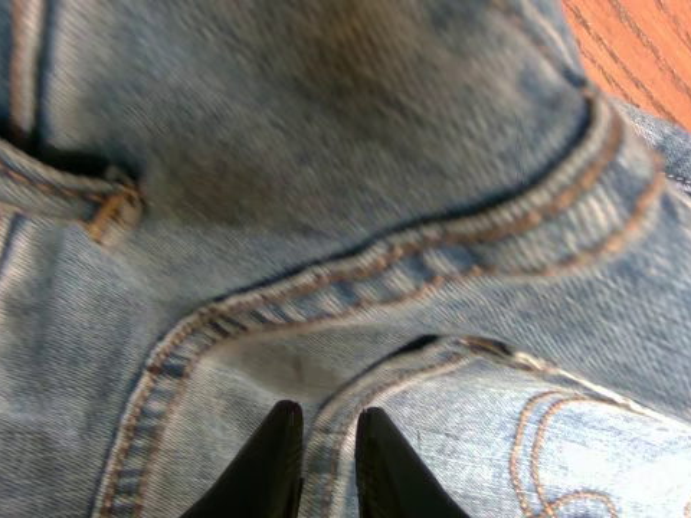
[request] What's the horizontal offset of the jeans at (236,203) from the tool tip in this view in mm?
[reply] 24 mm to the left
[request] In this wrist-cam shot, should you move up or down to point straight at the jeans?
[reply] up
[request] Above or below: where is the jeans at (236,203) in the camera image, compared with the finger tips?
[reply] above
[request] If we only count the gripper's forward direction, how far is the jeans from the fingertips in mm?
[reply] roughly 44 mm
